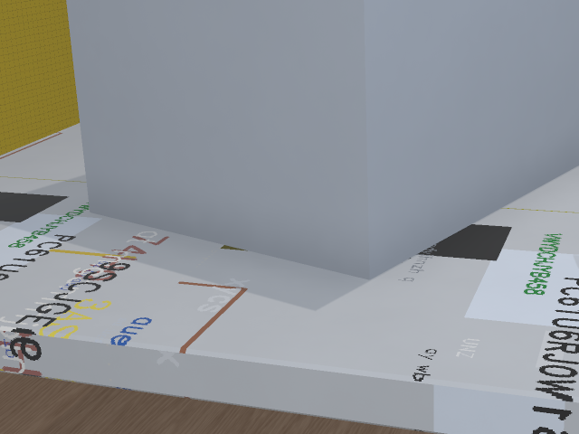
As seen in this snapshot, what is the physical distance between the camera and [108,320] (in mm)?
560

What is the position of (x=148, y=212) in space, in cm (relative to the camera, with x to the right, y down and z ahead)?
(-10.2, -0.4, 71.6)

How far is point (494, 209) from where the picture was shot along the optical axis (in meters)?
0.717

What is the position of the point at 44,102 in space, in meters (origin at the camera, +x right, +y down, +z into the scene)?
(-0.853, -0.399, 3.451)

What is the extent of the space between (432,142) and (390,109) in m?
0.057

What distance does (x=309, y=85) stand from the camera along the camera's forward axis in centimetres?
59.1

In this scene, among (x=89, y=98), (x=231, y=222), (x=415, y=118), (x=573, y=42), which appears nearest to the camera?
(x=415, y=118)

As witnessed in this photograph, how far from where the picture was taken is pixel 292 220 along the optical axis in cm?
62.8

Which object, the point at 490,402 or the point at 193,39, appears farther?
the point at 193,39

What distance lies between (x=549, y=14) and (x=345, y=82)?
24.0cm

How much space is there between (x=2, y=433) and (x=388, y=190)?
4.198ft

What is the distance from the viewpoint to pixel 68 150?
37.66 inches

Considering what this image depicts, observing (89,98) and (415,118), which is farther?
(89,98)

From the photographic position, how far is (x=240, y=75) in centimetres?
62.4

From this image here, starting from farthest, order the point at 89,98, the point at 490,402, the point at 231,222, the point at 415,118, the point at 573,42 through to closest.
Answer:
the point at 573,42
the point at 89,98
the point at 231,222
the point at 415,118
the point at 490,402

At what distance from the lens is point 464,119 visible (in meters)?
0.661

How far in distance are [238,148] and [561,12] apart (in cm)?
28.6

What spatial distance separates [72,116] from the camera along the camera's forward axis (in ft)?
11.788

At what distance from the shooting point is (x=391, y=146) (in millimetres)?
596

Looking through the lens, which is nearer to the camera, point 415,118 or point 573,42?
point 415,118

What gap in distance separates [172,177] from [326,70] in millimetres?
162

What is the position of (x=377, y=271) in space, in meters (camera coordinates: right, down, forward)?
(0.054, 0.034, 0.607)

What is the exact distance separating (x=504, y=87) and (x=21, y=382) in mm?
1402
